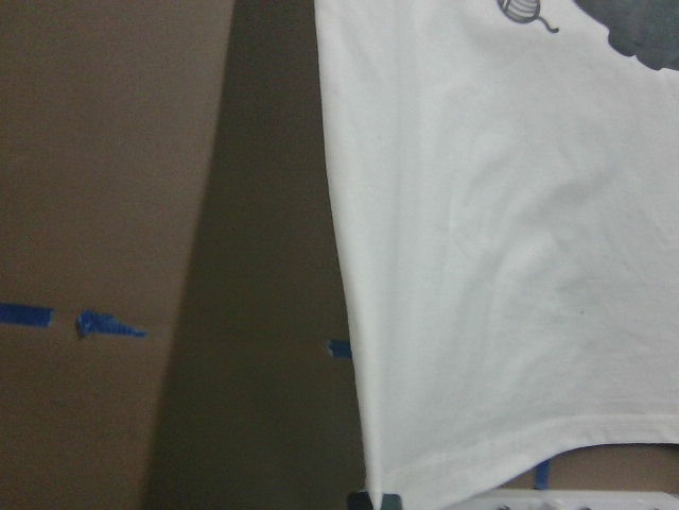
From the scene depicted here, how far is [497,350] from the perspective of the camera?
0.985 feet

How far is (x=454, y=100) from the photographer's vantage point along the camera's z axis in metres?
0.302

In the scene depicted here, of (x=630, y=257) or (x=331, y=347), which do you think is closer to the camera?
(x=331, y=347)

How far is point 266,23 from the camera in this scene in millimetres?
276

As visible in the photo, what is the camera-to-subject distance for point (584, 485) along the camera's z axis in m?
0.331

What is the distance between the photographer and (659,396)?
0.349m

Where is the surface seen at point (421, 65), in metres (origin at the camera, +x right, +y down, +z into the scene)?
(0.048, -0.113, 0.291)

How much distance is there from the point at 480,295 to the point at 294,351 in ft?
0.378

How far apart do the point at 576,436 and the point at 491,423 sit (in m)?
0.076

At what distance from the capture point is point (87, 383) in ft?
0.841

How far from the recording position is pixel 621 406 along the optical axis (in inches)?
13.40

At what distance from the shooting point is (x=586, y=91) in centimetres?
33.5

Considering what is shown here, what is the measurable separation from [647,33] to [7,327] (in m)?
0.436

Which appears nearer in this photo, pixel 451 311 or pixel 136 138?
pixel 136 138

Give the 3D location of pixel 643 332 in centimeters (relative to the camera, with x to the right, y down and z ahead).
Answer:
(21.4, 5.2, 34.7)

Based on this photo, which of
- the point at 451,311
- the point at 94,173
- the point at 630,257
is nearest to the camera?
the point at 94,173

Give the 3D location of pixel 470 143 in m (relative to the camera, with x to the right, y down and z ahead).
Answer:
(0.081, -0.070, 0.305)

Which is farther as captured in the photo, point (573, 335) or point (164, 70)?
point (573, 335)

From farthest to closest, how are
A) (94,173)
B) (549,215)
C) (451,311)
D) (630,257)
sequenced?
1. (630,257)
2. (549,215)
3. (451,311)
4. (94,173)

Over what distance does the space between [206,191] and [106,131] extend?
5.8cm

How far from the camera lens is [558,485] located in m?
0.324

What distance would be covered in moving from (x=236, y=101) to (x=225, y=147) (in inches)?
1.03

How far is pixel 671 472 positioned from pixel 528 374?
0.491ft
